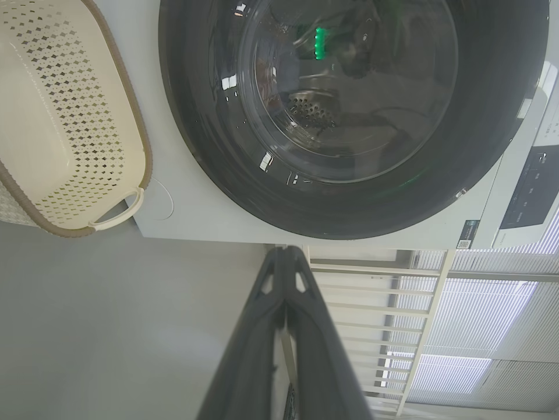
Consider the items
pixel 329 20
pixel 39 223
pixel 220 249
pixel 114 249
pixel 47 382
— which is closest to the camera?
pixel 39 223

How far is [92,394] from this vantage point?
1.708ft

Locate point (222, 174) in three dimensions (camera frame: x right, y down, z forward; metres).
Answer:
(-0.084, -0.052, 0.430)

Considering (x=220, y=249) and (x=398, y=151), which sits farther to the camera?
(x=220, y=249)

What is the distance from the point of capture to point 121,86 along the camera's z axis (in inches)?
16.47

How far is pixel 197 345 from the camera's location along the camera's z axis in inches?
35.01

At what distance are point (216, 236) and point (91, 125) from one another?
28.0cm

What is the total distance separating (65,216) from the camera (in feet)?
1.280

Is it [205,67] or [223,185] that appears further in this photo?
[223,185]

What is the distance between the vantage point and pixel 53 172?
451 mm

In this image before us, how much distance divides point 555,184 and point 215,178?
0.514 m

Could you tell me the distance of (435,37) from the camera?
32.7 cm

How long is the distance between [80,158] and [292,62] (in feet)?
1.226

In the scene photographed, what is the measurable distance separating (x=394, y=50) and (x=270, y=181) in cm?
24.6

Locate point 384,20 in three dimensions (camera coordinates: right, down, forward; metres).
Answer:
(0.135, -0.244, 0.348)

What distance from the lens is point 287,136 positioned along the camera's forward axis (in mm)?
440

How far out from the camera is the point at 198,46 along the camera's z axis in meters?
0.351

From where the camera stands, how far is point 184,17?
13.06 inches

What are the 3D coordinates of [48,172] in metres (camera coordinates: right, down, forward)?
(-0.357, -0.058, 0.444)

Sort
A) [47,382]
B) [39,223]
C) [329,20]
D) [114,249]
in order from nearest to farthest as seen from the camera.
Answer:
[39,223], [329,20], [47,382], [114,249]

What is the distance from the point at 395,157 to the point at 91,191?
46.5cm

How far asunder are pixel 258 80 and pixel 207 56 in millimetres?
81
